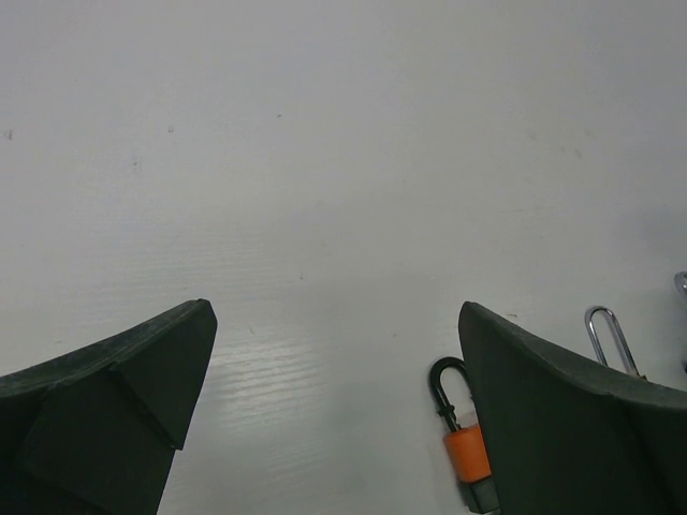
### Tell me the distance from the viewpoint to pixel (250, 235).
around 0.271 metres

### Tell me the distance from the viewpoint to pixel (171, 240).
around 0.257 metres

### Tell me the distance from the viewpoint to pixel (463, 436).
around 0.242 metres

### Tell me the distance from the viewpoint to pixel (439, 222).
around 0.310 metres

### Tell me the distance from the viewpoint to pixel (242, 359).
around 0.242 metres

### Tell me the distance from the viewpoint to pixel (408, 364).
around 0.265 metres

### How far into the scene is pixel (47, 437), counting from the camera?
around 0.070 metres

### Estimate the true distance between pixel (171, 240) and pixel (250, 235).
around 0.048 metres

